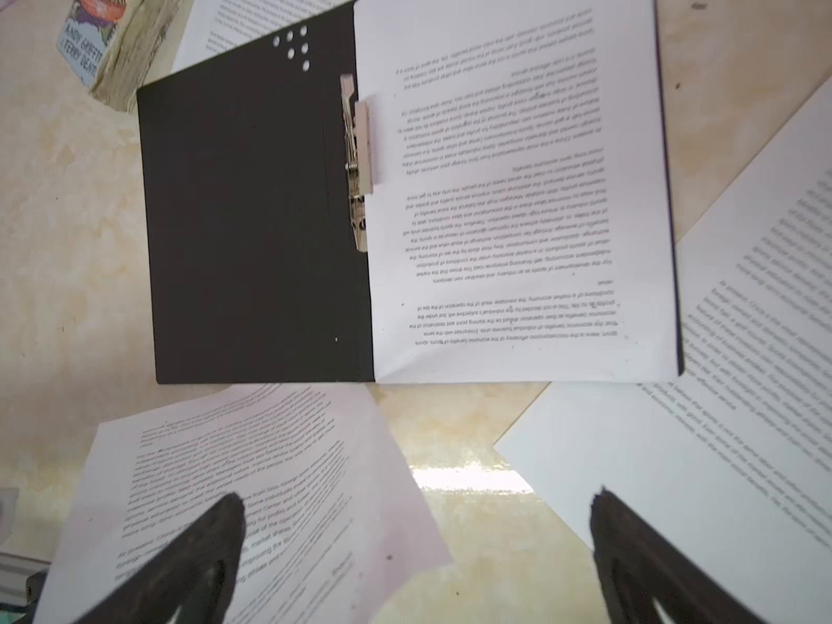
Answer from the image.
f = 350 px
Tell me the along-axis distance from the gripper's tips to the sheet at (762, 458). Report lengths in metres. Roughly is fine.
around 0.09 m
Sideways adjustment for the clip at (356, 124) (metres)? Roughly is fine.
left 0.04 m
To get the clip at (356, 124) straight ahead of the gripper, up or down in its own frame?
up
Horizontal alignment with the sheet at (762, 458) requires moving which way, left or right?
right
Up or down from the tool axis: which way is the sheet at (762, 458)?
down
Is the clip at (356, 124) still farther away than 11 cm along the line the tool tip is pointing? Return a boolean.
true
